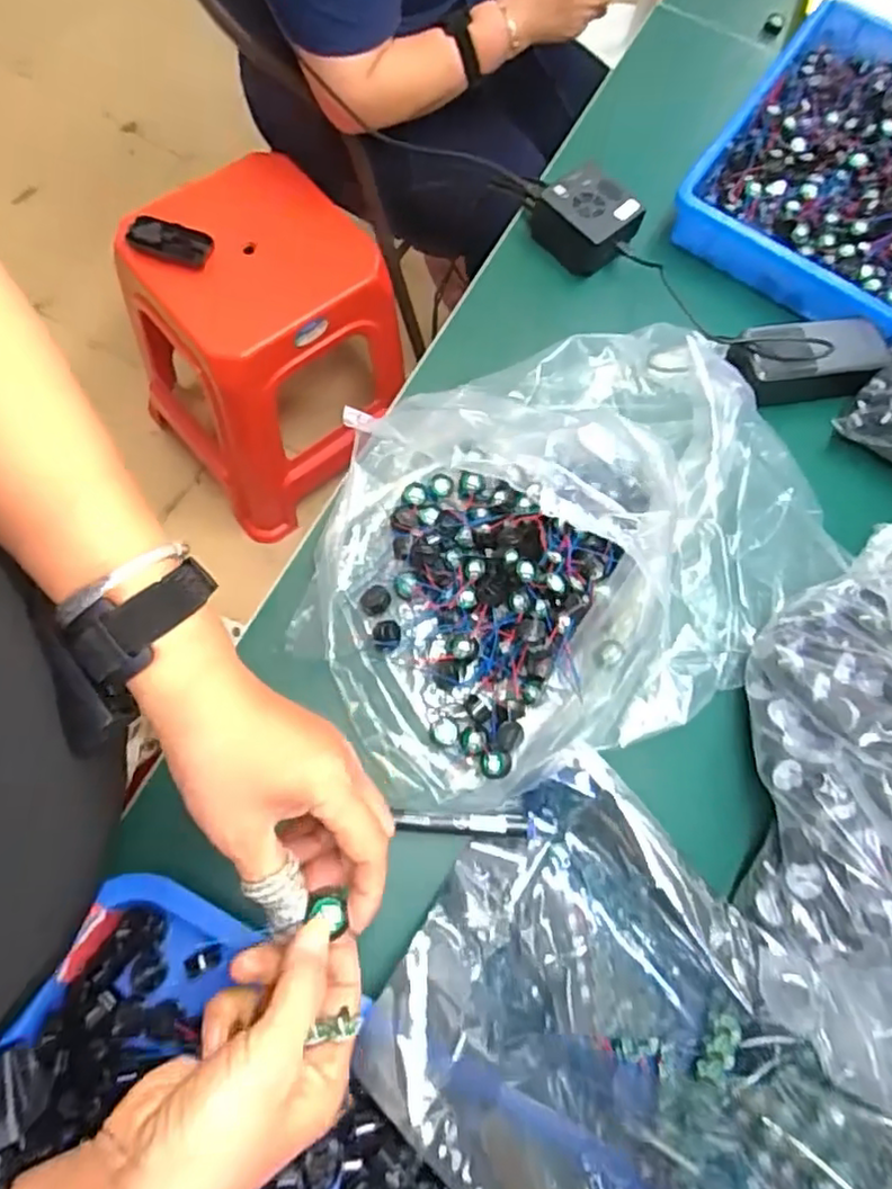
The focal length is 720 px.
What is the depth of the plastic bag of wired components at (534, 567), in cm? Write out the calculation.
Endpoints: (288, 649), (770, 427)
Actual span ≈ 40.1 cm
Apparent span = √((770 − 288)² + (649 − 427)²) = 531 px
Distance from the camera = focal length × actual span / apparent span = 720 × 40.1 / 531 = 54.4 cm
